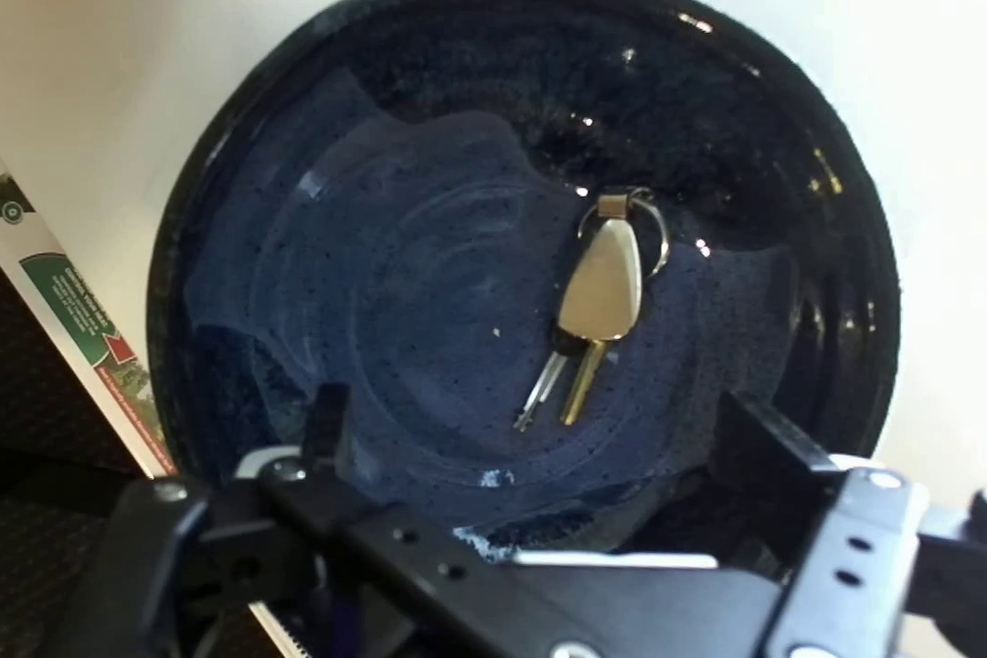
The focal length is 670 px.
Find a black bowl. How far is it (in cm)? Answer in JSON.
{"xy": [412, 149], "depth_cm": 20.3}
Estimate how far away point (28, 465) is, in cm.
102.7
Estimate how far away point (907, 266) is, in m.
0.24
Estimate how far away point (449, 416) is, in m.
0.22
